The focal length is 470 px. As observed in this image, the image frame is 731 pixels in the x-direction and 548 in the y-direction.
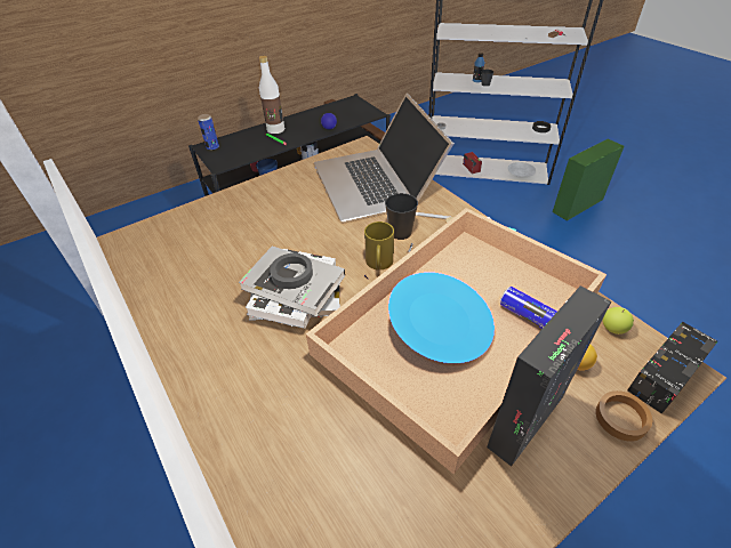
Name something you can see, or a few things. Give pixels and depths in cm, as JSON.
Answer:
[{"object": "box", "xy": [544, 370], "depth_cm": 67.0}, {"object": "plate", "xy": [441, 317], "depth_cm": 109.1}]

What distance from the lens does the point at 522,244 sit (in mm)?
1226

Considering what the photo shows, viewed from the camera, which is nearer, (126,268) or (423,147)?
(126,268)

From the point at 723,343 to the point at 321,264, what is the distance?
6.465ft

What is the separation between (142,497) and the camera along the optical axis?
1692 millimetres

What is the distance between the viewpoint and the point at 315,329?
40.21 inches

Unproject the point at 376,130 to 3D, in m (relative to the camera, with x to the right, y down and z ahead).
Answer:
(0.055, -0.729, 2.379)

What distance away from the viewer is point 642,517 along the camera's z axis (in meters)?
1.593

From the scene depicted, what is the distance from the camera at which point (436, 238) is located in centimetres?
123.7

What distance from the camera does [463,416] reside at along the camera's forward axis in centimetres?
94.3

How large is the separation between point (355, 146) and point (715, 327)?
1.847 metres

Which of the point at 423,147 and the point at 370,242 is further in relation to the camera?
the point at 423,147

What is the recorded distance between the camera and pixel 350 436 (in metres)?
0.923

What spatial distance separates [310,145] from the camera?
6.592 ft

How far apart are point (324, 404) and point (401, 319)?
0.252 m

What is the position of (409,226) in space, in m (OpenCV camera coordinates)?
(0.123, -0.132, 1.306)

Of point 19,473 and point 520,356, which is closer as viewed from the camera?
point 520,356

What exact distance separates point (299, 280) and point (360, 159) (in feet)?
2.267
